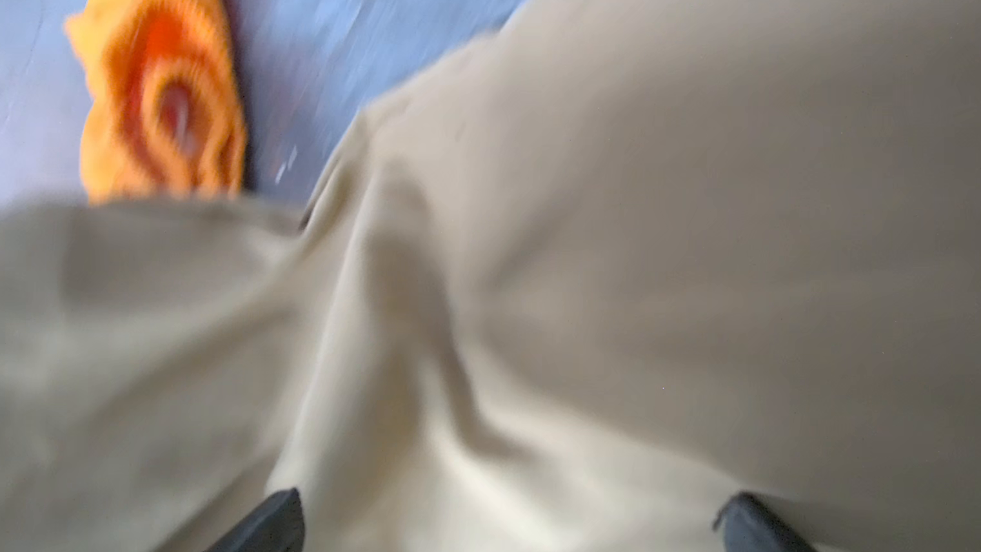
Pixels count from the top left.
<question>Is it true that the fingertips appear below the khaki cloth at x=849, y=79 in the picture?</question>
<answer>Yes.</answer>
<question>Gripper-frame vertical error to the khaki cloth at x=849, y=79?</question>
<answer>You'd move 3.1 in up.</answer>
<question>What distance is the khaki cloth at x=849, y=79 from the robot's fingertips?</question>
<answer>Estimated at 4.3 in.</answer>
